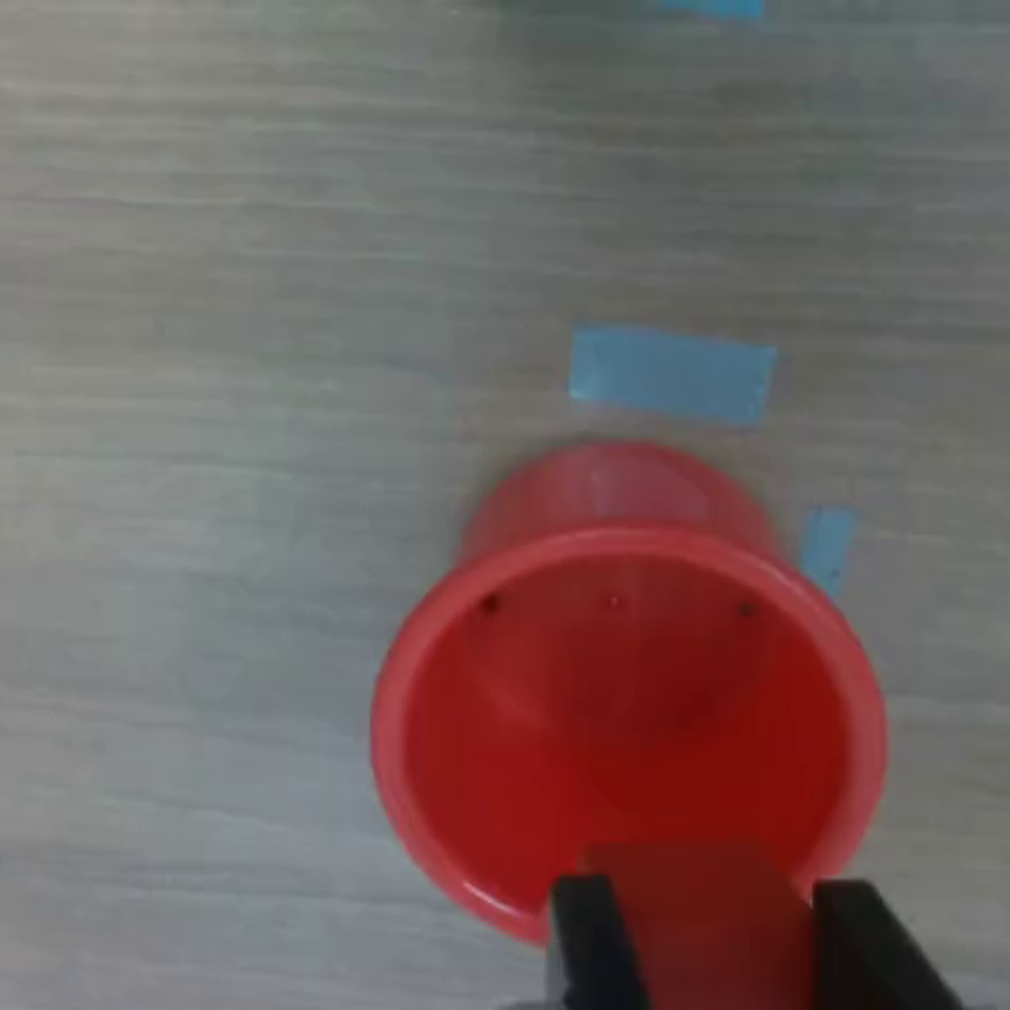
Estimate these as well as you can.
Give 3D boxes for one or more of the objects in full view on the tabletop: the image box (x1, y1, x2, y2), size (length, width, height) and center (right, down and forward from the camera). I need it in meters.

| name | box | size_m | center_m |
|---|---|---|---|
| red plastic cup | [372, 442, 886, 943] | [0.093, 0.084, 0.073] | [0.024, 0.030, 0.275] |

